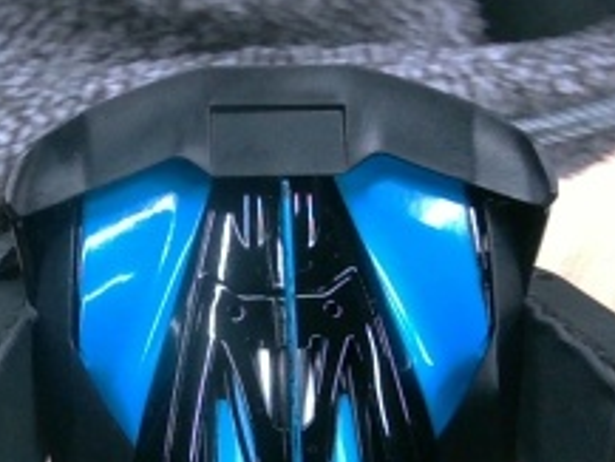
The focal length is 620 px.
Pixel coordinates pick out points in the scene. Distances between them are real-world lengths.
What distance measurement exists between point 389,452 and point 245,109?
4.7 cm

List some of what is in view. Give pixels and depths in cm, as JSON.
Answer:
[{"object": "cloth", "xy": [177, 15], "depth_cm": 9.3}]

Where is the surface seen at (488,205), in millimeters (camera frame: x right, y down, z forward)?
(23, -3, 85)

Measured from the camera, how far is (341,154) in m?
0.080

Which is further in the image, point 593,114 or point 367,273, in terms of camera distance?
point 593,114

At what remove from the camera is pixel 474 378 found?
81 millimetres

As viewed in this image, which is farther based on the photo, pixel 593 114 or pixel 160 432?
pixel 593 114

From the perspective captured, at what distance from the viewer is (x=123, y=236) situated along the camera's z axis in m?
0.077

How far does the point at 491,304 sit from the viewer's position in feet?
0.273

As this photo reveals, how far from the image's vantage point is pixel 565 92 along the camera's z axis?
106mm

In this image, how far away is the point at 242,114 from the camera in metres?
0.078

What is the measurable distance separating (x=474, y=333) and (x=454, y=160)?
0.87 inches

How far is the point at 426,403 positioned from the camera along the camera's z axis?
0.262ft

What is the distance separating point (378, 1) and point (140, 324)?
60 mm

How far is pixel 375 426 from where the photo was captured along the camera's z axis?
79 millimetres

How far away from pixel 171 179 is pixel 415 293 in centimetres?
3.4

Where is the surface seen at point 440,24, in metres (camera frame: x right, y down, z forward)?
(0.020, -0.032, 0.102)
